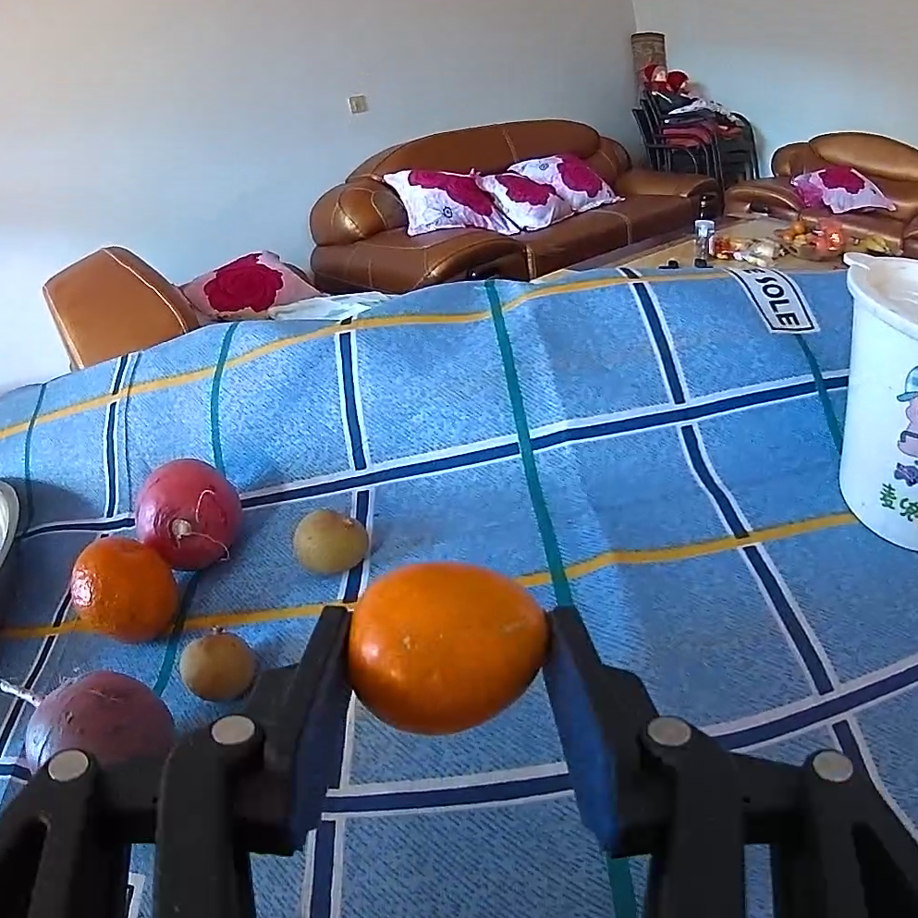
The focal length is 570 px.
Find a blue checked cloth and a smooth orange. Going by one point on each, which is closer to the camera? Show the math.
Blue checked cloth: pixel (714, 434), depth ≈ 24.5 cm
Smooth orange: pixel (446, 642), depth ≈ 9.9 cm
Comparison: 9.9 < 24.5
Closer to the camera: smooth orange
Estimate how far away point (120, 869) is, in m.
0.054
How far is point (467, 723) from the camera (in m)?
0.100
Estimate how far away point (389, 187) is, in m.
2.231
